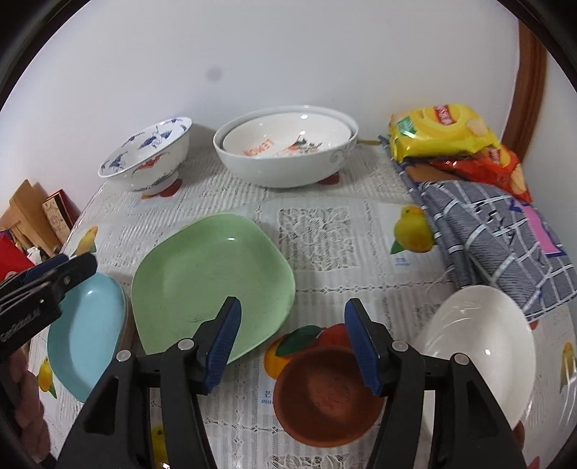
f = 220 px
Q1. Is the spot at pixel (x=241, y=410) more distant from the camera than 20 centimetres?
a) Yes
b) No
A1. b

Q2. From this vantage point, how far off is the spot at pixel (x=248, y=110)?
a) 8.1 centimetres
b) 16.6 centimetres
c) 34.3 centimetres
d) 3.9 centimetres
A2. c

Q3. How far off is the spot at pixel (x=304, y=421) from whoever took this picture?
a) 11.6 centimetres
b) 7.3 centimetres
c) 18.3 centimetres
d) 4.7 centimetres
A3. a

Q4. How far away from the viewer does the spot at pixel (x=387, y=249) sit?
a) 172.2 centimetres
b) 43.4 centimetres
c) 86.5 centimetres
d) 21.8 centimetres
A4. d

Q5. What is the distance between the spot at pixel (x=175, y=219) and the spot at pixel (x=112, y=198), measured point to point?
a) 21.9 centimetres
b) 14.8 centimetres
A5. a

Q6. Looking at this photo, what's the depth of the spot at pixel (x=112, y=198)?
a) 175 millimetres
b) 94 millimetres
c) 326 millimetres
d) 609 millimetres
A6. c

